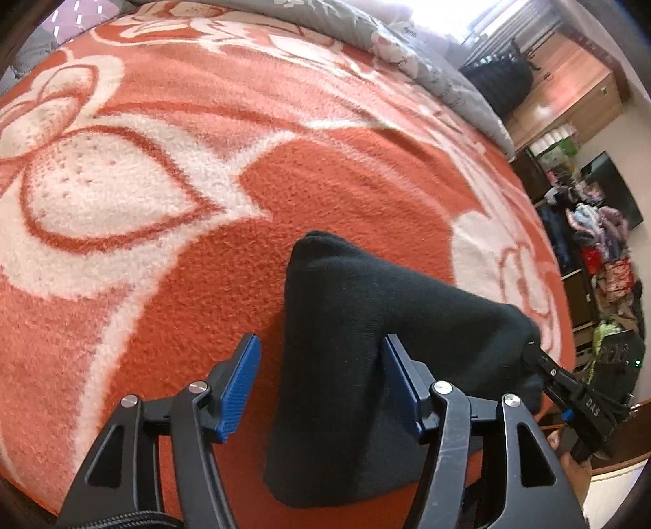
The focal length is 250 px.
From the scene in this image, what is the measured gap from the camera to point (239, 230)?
19.3 centimetres

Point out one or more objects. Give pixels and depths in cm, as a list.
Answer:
- orange blanket [162, 285]: 15.2 cm

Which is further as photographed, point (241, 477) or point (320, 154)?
point (320, 154)

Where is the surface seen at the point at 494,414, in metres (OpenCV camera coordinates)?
(0.061, 0.049, 0.061)

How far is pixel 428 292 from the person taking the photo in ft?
0.492

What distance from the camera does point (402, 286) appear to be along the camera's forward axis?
145 millimetres

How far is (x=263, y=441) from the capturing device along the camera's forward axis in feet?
0.449

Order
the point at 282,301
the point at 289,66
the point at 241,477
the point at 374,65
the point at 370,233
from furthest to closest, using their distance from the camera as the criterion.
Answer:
the point at 374,65 > the point at 289,66 > the point at 370,233 > the point at 282,301 > the point at 241,477

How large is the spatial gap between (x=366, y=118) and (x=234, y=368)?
1.363ft

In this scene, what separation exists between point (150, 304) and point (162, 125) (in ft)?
0.642

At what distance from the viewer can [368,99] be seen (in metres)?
0.410

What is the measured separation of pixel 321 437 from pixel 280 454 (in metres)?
0.027

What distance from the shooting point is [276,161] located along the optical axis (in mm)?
240

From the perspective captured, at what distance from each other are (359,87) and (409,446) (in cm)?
58.5

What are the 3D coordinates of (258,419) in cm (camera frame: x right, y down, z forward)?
(-4.1, 9.7, 14.2)

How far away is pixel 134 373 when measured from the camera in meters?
0.120

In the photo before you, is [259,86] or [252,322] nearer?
[252,322]

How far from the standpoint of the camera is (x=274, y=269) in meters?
0.193
